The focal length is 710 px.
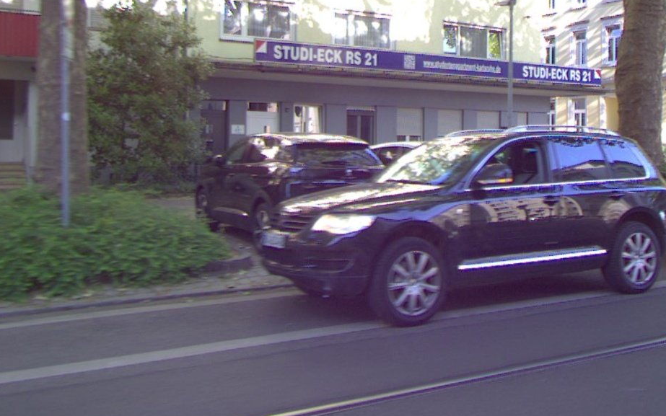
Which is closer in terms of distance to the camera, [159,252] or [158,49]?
[159,252]

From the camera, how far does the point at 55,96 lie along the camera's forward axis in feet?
25.8

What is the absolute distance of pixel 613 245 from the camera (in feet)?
24.0

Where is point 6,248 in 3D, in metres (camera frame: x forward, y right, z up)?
(7.61, -3.37, -0.38)

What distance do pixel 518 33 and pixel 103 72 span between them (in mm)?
16262

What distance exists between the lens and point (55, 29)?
8873 mm

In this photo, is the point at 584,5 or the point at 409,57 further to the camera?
the point at 584,5

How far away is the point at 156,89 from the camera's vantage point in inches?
671

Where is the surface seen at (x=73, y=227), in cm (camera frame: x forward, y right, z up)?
(803, -284, -19)

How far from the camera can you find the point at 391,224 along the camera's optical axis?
20.8 feet

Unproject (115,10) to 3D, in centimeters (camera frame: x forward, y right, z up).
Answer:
(1701, -523, 458)

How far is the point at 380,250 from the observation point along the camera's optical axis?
5.96 m

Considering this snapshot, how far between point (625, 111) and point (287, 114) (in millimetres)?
10888

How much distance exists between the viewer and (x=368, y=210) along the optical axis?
6062 millimetres

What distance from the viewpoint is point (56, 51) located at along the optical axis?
7760mm

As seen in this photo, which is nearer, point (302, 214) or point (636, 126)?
point (302, 214)

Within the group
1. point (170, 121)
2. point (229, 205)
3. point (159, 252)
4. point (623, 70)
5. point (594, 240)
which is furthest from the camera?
point (170, 121)

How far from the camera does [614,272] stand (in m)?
7.27

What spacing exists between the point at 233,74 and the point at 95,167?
5349 mm

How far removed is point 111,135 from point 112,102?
0.92 metres

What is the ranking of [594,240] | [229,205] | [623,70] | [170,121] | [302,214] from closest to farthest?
[302,214]
[594,240]
[229,205]
[623,70]
[170,121]

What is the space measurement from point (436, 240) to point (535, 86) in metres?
21.4

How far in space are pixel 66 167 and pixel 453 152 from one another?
485 cm
